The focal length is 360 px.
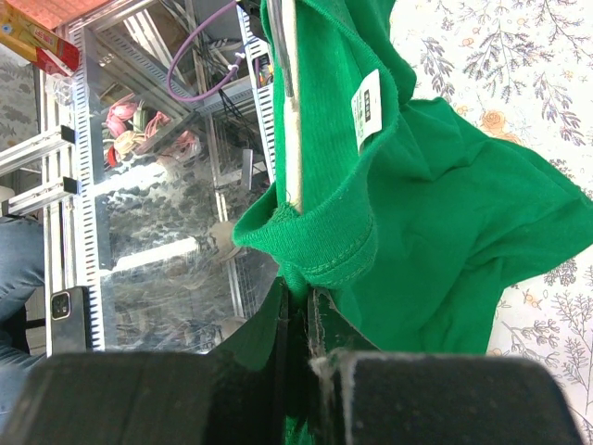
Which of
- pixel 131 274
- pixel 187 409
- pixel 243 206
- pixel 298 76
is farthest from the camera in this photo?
pixel 131 274

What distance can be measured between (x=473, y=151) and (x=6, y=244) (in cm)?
82.9

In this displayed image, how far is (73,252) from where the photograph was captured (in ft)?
2.143

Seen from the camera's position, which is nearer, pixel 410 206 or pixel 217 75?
pixel 410 206

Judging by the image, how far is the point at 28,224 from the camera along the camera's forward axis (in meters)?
0.708

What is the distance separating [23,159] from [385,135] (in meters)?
0.818

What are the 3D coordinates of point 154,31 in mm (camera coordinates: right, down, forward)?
(-280, -375, 691)

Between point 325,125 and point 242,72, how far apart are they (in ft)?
1.595

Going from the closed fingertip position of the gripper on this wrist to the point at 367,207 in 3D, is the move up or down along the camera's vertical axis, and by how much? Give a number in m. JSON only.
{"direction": "up", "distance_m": 0.026}

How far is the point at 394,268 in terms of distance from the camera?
0.422 m

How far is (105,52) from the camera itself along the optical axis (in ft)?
2.384

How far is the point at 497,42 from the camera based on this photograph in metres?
0.480

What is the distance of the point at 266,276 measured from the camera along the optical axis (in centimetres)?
52.6

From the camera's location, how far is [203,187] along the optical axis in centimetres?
58.7

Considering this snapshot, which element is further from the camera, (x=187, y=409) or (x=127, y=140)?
(x=127, y=140)

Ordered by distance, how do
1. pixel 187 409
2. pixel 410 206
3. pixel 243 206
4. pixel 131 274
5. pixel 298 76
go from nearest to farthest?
pixel 187 409, pixel 298 76, pixel 410 206, pixel 243 206, pixel 131 274

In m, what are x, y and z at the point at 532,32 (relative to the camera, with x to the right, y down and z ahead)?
(0.304, -0.253, 0.468)

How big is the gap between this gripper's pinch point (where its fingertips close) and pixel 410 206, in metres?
0.325

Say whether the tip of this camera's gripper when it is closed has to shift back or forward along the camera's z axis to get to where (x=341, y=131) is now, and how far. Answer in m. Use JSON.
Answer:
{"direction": "forward", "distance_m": 0.032}

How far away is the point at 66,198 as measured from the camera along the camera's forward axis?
0.676 meters

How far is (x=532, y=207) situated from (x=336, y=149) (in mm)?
354

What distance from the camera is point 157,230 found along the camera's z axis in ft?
1.974

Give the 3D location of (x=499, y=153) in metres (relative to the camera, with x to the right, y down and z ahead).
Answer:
(0.245, -0.090, 0.441)

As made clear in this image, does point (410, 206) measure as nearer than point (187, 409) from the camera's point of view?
No

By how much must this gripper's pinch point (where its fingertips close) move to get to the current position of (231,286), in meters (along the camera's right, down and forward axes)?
(-0.102, 0.071, 0.392)

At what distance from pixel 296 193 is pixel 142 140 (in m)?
0.595

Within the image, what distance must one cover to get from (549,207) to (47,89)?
91.7 centimetres
